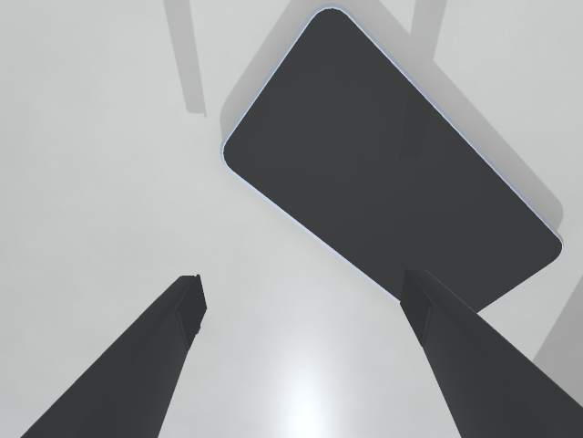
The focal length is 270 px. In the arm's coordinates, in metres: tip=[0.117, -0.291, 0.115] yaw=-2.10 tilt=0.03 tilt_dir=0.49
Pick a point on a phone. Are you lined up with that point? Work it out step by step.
Phone: at (383, 169)
Where the gripper would land: (302, 244)
Gap right in the picture ≈ 0.035 m
Gap up in the picture ≈ 0.039 m
Picture right, in the arm's axes = (cos(yaw), sin(yaw)) = (cos(-2.10), sin(-2.10)) = (-0.505, -0.863)
Picture up, in the arm's axes = (-sin(yaw), cos(yaw)) = (0.863, -0.505)
Move = gap right × picture right + gap up × picture up = 0.035 × (-0.505, -0.863) + 0.039 × (0.863, -0.505) = (0.016, -0.050) m
Goal = tip + move = (0.117, -0.291) + (0.016, -0.050) = (0.133, -0.341) m
Length of the move = √(0.016² + (-0.050)²) = 0.052 m
Lined up (within 0.02 m)? 0.052 ≥ 0.02, so no
